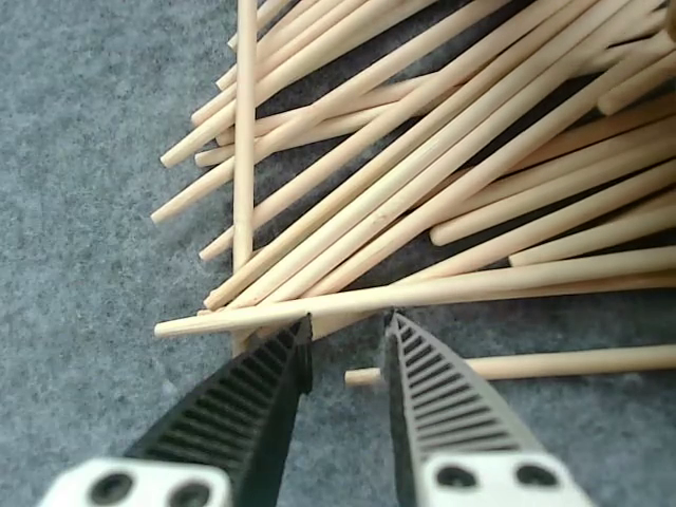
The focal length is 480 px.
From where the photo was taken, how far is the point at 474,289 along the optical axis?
12.1 centimetres

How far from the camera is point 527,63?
0.418 feet

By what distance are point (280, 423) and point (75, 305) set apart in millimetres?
92

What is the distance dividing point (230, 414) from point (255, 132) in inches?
3.28

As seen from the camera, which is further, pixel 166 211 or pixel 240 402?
pixel 166 211

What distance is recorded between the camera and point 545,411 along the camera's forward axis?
0.13 metres

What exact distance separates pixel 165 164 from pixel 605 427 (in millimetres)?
142

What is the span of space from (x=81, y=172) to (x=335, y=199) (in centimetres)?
8.9

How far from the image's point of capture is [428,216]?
127 mm

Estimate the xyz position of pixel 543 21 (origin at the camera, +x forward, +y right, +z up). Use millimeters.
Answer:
(130, 58, 61)

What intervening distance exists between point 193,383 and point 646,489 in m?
0.12

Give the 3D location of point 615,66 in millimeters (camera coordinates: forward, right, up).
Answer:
(126, 75, 47)

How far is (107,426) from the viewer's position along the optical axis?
0.15 meters

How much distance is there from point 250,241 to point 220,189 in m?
0.03

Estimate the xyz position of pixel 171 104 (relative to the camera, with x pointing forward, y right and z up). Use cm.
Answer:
(15.7, -5.1, 4.6)

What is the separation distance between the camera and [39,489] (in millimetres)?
150

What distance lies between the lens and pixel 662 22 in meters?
0.13

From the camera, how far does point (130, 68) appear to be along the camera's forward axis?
0.527 feet

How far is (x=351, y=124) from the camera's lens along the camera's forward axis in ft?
0.46

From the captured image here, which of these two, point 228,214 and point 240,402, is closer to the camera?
point 240,402

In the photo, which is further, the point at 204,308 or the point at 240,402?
the point at 204,308
